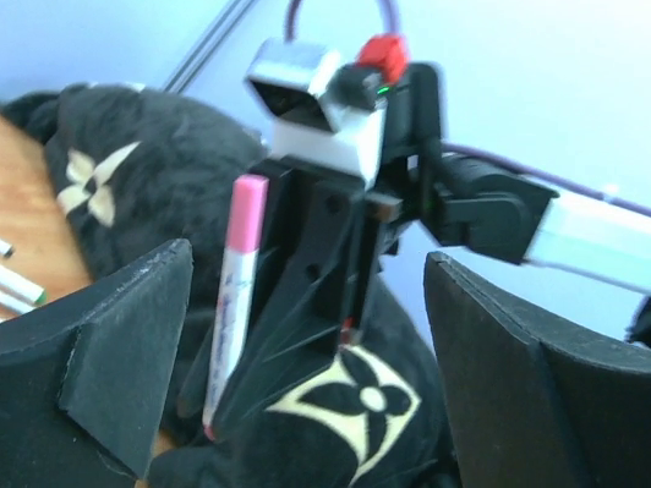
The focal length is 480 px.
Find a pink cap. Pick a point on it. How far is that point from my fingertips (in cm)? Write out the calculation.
Where the fingertips would meet: pixel (306, 258), depth ≈ 14.9 cm
Pink cap: pixel (250, 188), depth ≈ 19.1 cm
Forward = object depth − fingertip depth = 19.1 − 14.9 = 4.2 cm
Right of the fingertips ≈ -2.2 cm
Down from the fingertips ≈ -2.2 cm
Total distance = √(forward² + right² + down²) = √(4.2² + (-2.2)² + (-2.2)²) = 5.2 cm
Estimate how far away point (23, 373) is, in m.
0.063
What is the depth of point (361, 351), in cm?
41.3
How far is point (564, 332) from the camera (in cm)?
8.3
